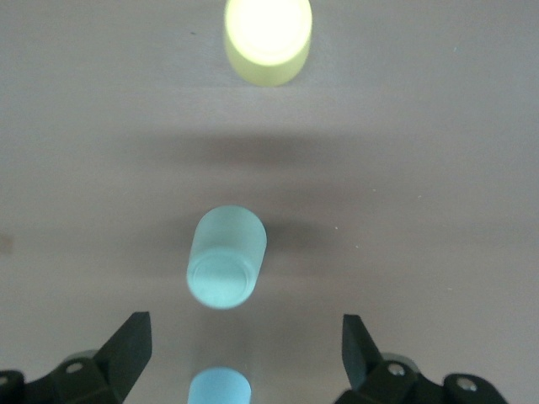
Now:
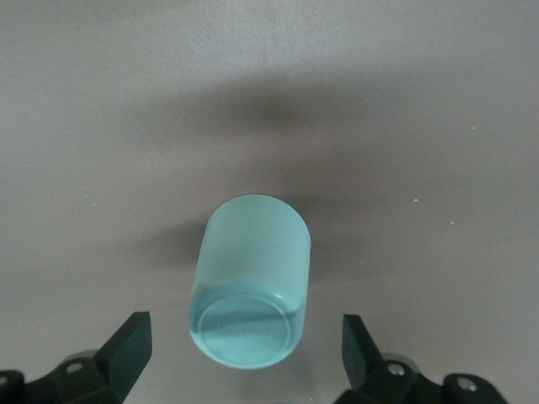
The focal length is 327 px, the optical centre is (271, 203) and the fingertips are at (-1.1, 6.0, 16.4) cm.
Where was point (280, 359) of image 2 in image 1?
[240, 301]
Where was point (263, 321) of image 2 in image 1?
[232, 275]
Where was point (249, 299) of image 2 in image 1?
[226, 259]
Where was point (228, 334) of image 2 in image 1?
[210, 280]
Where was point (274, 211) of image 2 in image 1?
[245, 216]
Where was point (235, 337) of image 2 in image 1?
[214, 282]
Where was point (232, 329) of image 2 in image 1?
[213, 277]
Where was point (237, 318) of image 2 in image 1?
[217, 272]
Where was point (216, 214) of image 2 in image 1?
[205, 216]
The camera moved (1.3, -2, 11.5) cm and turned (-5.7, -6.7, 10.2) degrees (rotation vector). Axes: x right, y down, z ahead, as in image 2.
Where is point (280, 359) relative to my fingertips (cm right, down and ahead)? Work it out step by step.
Same point in image 1: (240, 301)
Lens distortion: small
Corrected for the turn = (240, 301) rotated by (5.7, 6.7, -10.2) degrees = (293, 267)
Disparity in y = 267 - 359 = -92 px
Pixels from centre = 267 - 203 = 64 px
Depth = (focal length * move down - pixels from centre * move ahead) / disparity = (327 * (-2) - 64 * 11.5) / (-92) = (-654 - 736) / (-92) = -1390 / (-92) = 15.1 cm
Right of the camera = (x - centre x) * depth / focal length = (280 - 271) * 15.1 / 327 = 0.4 cm
Down from the camera = (y - centre y) * depth / focal length = (359 - 203) * 15.1 / 327 = 7.2 cm
Offset = (right, down, depth) - fingertips = (0.4, 7.2, 15.1) - (-1.1, 6.0, 16.4) = (1.5, 1.2, -1.3) cm
Between the fingers? maybe
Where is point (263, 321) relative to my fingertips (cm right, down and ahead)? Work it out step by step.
Same point in image 1: (232, 275)
Lens distortion: small
Corrected for the turn = (232, 275) rotated by (5.7, 6.7, -10.2) degrees = (281, 244)
Disparity in y = 244 - 321 = -77 px
Pixels from centre = 244 - 203 = 41 px
Depth = (focal length * move down - pixels from centre * move ahead) / disparity = (327 * (-2) - 41 * 11.5) / (-77) = (-654 - 471.5) / (-77) = -1125.5 / (-77) = 14.6 cm
Right of the camera = (x - centre x) * depth / focal length = (263 - 271) * 14.6 / 327 = -0.4 cm
Down from the camera = (y - centre y) * depth / focal length = (321 - 203) * 14.6 / 327 = 5.3 cm
Offset = (right, down, depth) - fingertips = (-0.4, 5.3, 14.6) - (-1.1, 6.0, 16.4) = (0.7, -0.7, -1.8) cm
Between the fingers? yes
